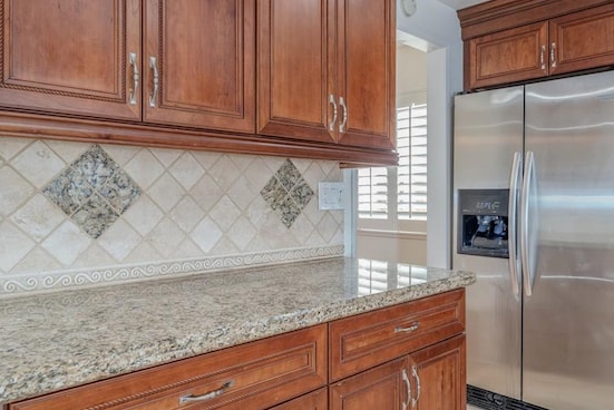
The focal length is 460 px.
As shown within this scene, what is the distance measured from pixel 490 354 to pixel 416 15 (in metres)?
1.98

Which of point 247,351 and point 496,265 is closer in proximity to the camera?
point 247,351

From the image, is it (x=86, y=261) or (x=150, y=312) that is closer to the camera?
(x=150, y=312)

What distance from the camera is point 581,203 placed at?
229cm

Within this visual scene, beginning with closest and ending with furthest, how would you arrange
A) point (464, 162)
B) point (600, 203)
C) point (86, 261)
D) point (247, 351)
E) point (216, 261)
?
point (247, 351), point (86, 261), point (216, 261), point (600, 203), point (464, 162)

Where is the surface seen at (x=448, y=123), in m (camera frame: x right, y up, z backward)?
(0.88, 0.51, -2.85)

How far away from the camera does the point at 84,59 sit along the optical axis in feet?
3.90

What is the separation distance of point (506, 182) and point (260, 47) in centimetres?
168

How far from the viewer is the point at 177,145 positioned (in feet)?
4.46

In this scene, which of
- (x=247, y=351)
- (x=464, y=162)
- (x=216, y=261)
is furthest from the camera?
(x=464, y=162)

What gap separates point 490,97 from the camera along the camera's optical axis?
2634 millimetres

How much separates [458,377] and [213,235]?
3.42 feet

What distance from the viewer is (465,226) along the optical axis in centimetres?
275

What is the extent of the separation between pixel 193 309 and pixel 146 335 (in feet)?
0.76

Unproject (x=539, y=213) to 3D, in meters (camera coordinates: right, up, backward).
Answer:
(1.23, -0.04, -2.42)

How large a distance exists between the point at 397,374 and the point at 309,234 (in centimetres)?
79

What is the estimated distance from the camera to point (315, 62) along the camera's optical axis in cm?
166

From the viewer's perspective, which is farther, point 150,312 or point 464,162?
point 464,162

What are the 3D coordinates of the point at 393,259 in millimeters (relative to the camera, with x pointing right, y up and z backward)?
(754, -468, -4015)

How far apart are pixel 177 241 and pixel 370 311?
733 mm

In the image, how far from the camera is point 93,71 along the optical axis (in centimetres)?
120

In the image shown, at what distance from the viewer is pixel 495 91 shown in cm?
262

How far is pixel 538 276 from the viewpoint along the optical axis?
2.44 metres
